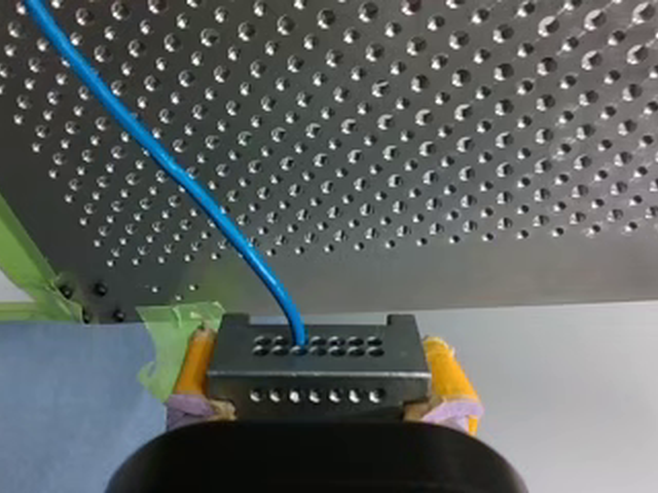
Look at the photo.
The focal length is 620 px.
Q: Tell me how far into the scene the connector at (315, 356) sits, measured from the camera. Roughly is fine. Tell me briefly.
A: Looking through the camera, the connector at (315, 356) is about 0.12 meters away.
Q: Quick sanity check: pixel (163, 181) more than 0.7 meters out from the camera? True or false?
A: false
Q: closer to camera: pixel (239, 362) or pixel (144, 77)? Tell me briefly.
A: Comparing pixel (239, 362) and pixel (144, 77), the smaller distance from the camera belongs to pixel (239, 362).
Q: What is the depth value of pixel (617, 268)? Roughly is fine. Tell me briefly.
A: In this image, the depth of pixel (617, 268) is roughly 0.39 meters.
Q: Can you tell me which is farther away, pixel (541, 255) or pixel (346, 399)? Tell me briefly.
A: Of the two, pixel (541, 255) and pixel (346, 399), the farther is pixel (541, 255).
